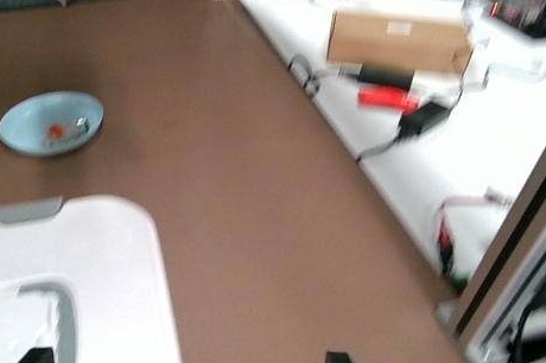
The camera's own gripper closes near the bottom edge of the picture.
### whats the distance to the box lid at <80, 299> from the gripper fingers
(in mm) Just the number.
245

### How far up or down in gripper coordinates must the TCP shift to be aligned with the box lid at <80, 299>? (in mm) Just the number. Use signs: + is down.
53

